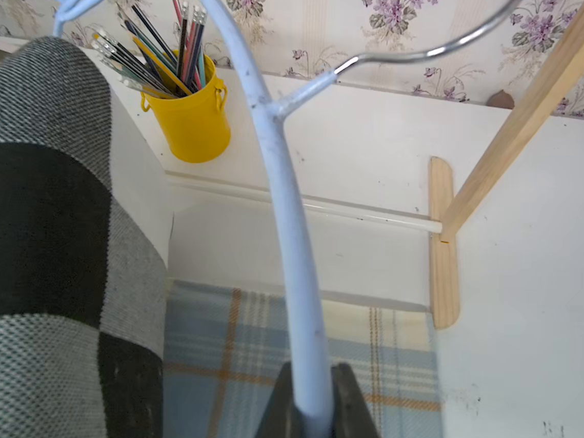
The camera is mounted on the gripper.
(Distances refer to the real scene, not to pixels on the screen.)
Next, the distance between point (333, 393) and point (348, 429).
roughly 11 millimetres
Are the camera and point (81, 407) separated by more than 370 millimetres?
no
camera to point (555, 361) longer than camera to point (348, 429)?
yes
Which is at less depth: point (197, 422) or point (333, 393)?
point (333, 393)
Distance from point (455, 65) to point (197, 422)?
roughly 584 millimetres
closer one? point (455, 65) / point (24, 156)
point (24, 156)
How far does point (81, 407) sit from point (555, 361)?
roughly 439 millimetres
